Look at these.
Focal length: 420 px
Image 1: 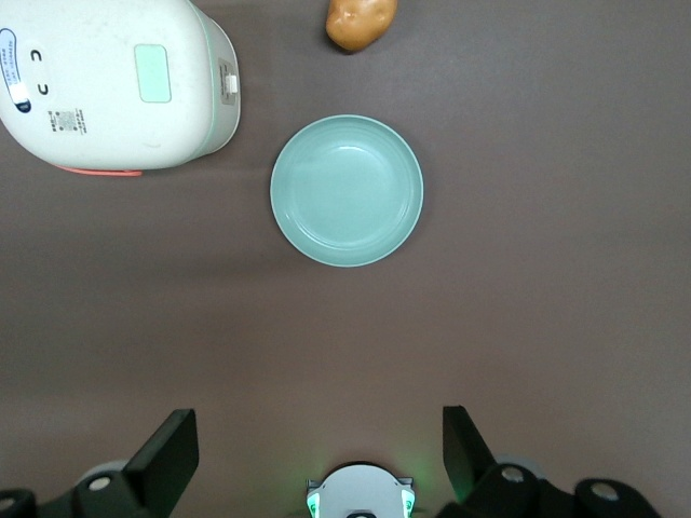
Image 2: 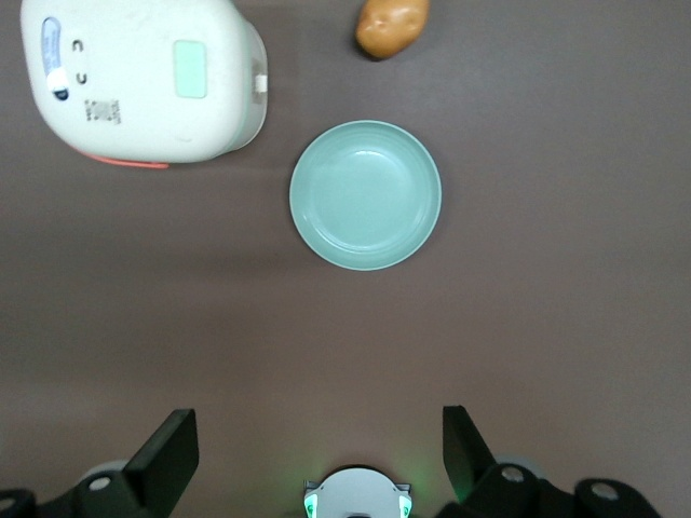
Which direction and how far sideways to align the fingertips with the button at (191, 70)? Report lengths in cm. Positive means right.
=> -13
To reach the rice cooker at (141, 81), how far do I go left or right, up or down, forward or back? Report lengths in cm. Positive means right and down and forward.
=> [-17, -18, 22]
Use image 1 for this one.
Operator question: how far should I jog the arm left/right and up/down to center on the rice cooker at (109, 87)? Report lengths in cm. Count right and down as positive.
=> [-19, -17]
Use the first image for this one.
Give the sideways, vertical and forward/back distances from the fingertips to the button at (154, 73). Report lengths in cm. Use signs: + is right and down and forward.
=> [-15, -18, 21]
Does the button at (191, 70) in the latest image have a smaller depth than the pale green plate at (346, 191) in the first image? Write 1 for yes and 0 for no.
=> 1
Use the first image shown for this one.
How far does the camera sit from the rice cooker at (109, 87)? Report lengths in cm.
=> 35
